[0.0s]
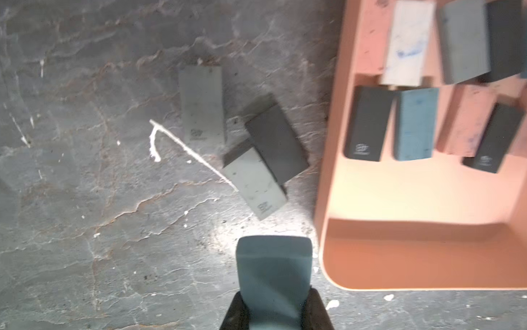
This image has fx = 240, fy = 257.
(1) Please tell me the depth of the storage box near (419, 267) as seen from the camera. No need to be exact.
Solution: 6 inches.
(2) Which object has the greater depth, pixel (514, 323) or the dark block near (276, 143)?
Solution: Pixel (514, 323).
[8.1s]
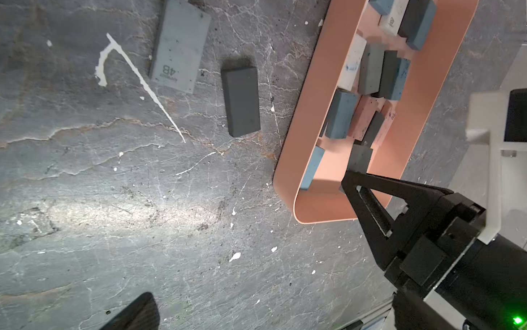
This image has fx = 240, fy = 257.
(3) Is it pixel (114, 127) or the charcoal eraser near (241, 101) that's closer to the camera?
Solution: Pixel (114, 127).
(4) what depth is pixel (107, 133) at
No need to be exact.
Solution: 6 inches.
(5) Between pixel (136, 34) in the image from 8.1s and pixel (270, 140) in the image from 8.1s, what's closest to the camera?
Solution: Pixel (136, 34) in the image from 8.1s.
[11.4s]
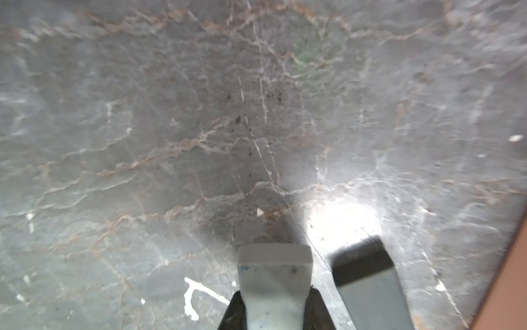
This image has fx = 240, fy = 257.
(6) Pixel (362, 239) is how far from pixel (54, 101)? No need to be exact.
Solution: 5 inches.
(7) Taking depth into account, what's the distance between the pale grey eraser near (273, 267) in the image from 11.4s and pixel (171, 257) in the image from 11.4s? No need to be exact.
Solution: 2 inches.
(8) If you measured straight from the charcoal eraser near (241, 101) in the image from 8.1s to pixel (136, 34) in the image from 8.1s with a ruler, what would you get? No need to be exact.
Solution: 3 inches.
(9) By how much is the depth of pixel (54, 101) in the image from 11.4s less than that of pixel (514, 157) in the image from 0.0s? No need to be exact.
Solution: 4 inches.
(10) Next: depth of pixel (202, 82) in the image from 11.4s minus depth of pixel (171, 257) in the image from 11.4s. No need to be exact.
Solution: -1 inch.
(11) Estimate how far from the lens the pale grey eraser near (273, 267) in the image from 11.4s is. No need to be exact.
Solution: 3 inches.
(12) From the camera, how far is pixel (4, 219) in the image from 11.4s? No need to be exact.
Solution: 4 inches.
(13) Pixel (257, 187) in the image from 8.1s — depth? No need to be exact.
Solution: 9 inches.
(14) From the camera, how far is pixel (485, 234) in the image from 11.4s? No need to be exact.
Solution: 4 inches.
